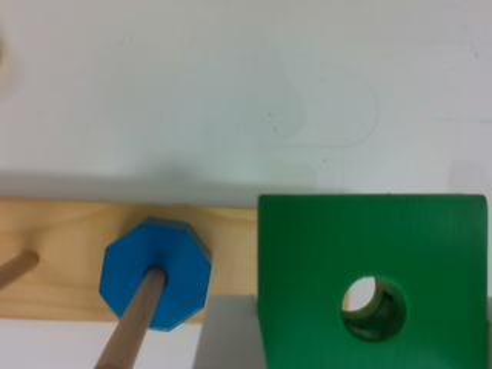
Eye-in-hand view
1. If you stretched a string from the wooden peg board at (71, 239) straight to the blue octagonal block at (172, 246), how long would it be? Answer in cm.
around 8.1 cm
